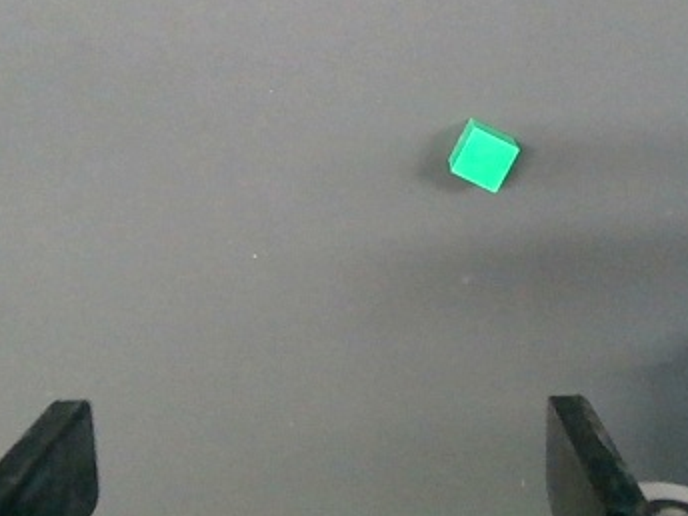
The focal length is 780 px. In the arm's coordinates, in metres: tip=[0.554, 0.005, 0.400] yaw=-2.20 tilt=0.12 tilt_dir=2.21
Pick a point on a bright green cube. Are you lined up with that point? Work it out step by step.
Bright green cube: at (483, 157)
Where the gripper would land: (378, 127)
Error right in the picture ~ 0.071 m
Error up in the picture ~ -0.015 m
Picture right, in the arm's axes = (cos(yaw), sin(yaw)) = (cos(-2.20), sin(-2.20)) = (-0.589, -0.808)
Picture up, in the arm's axes = (-sin(yaw), cos(yaw)) = (0.808, -0.589)
Move = error right * picture right + error up * picture up = 0.071 * (-0.589, -0.808) + (-0.015) * (0.808, -0.589) = (-0.054, -0.049) m
New position = tip + move = (0.554, 0.005) + (-0.054, -0.049) = (0.500, -0.044) m
Distance to move = sqrt((-0.054)**2 + (-0.049)**2) = 0.073 m
Lined up (within 0.02 m)? 0.073 >= 0.02, so no
